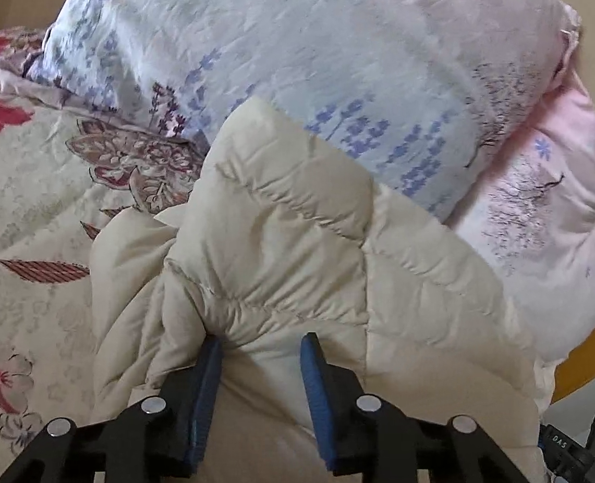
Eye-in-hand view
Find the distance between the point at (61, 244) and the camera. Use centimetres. Close to 12.0 cm.
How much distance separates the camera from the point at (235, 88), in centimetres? Maybe 18.4 cm.
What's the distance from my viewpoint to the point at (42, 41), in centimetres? It's 16.9 cm away.
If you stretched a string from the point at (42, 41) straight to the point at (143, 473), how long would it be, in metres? I'd say 0.317 m.
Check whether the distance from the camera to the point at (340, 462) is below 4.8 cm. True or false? False
